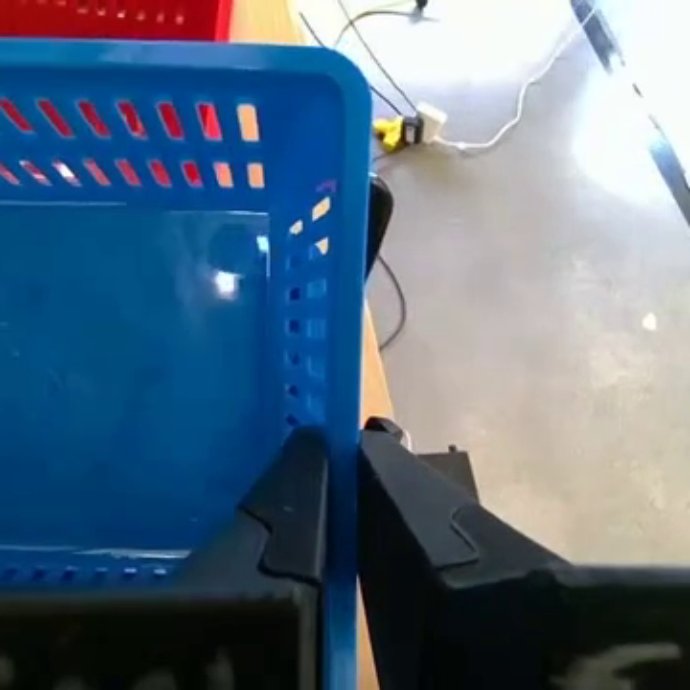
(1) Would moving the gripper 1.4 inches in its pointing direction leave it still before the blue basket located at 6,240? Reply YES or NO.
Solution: YES
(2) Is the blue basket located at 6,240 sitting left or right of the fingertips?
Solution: left
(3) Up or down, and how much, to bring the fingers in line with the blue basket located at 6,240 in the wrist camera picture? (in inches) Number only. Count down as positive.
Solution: -1.0
